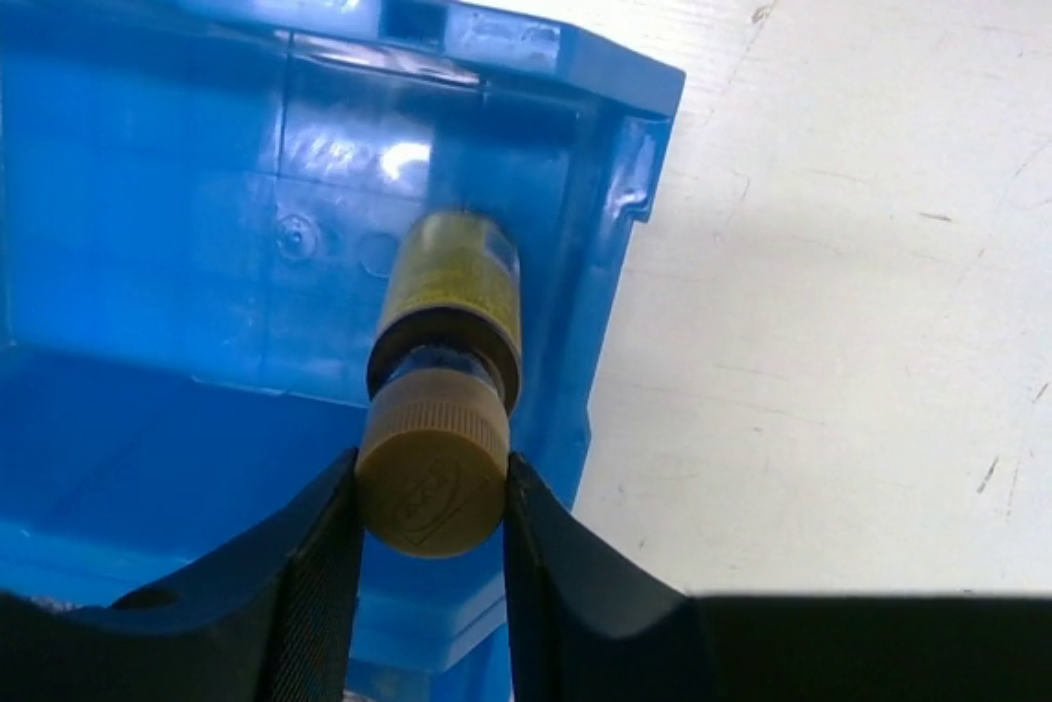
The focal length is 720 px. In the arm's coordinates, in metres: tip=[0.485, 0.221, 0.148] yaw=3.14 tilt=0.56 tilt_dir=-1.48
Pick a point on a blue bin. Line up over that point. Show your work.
Blue bin: pixel (160, 162)
Going straight down, the gripper lands at: (434, 465)
Offset right in the image ≈ -0.112 m
Offset up in the image ≈ 0.056 m
Image right, in the arm's axes = (cos(yaw), sin(yaw)) = (cos(3.14), sin(3.14)) = (-1.000, 0.002)
Image up, in the arm's axes = (-sin(yaw), cos(yaw)) = (-0.002, -1.000)
Move = offset right · image right + offset up · image up = -0.112 · (-1.000, 0.002) + 0.056 · (-0.002, -1.000) = (0.112, -0.056) m
New position = tip + move = (0.485, 0.221) + (0.112, -0.056) = (0.597, 0.165) m
Distance to move = √(0.112² + (-0.056)²) = 0.125 m
Lined up to begin with (within 0.02 m)? 0.125 ≥ 0.02, so no
